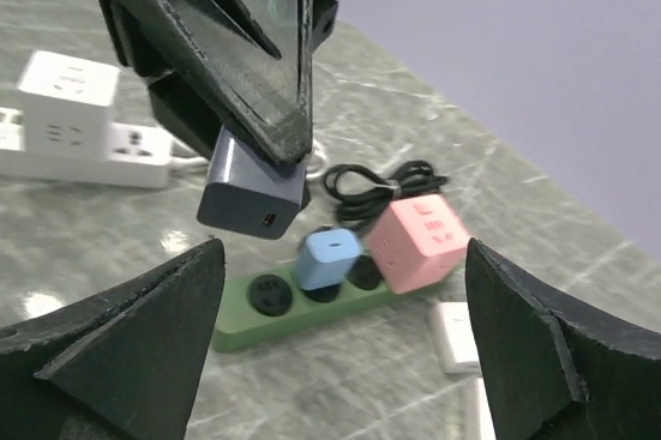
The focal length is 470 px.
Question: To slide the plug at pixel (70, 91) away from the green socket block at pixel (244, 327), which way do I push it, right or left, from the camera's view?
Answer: left

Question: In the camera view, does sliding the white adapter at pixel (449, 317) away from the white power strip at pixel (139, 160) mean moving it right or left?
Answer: right

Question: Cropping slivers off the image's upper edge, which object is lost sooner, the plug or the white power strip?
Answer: the plug

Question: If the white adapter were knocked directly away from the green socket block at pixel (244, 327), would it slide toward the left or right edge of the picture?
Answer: right

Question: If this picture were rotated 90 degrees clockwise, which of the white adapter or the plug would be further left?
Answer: the white adapter

